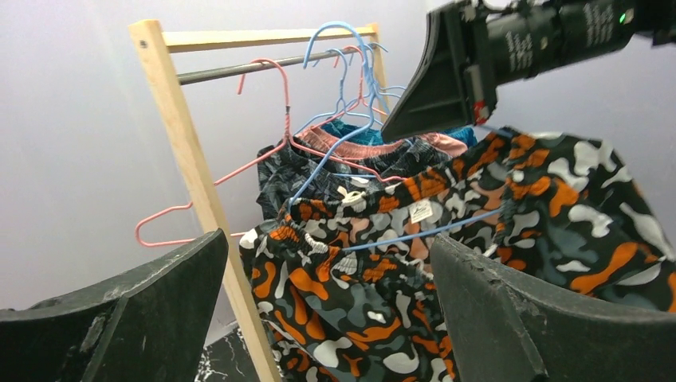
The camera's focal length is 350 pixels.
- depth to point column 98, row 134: 64.0 centimetres
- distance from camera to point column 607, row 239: 28.9 centimetres
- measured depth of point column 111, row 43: 62.7 centimetres
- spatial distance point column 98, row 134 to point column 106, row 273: 27.6 centimetres
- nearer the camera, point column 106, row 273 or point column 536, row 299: Point column 536, row 299
